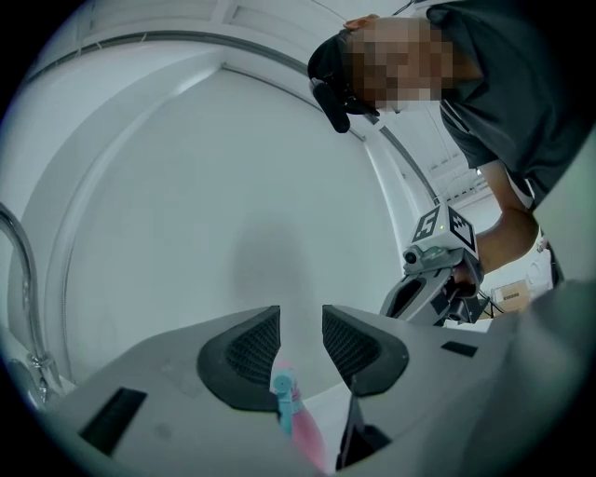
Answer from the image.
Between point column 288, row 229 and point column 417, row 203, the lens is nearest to point column 288, row 229.
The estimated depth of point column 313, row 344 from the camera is 38.1 cm.
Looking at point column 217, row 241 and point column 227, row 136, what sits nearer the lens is point column 217, row 241.
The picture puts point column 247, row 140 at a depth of 49.1 cm.
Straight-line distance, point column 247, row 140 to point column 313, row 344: 79.0 cm.
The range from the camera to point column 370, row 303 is 56.5 cm.
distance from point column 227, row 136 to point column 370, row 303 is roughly 92.9 cm
